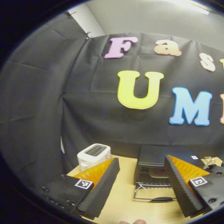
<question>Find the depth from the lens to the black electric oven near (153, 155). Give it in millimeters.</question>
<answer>436 mm.</answer>
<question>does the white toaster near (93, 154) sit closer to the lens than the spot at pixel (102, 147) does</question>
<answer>Yes.</answer>
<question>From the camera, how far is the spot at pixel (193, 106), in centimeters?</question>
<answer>56.7 cm.</answer>
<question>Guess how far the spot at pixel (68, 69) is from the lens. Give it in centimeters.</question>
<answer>80.1 cm.</answer>
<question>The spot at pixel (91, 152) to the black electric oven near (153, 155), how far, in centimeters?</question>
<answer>35.0 cm.</answer>
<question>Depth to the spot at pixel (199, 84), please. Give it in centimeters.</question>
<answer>55.8 cm.</answer>
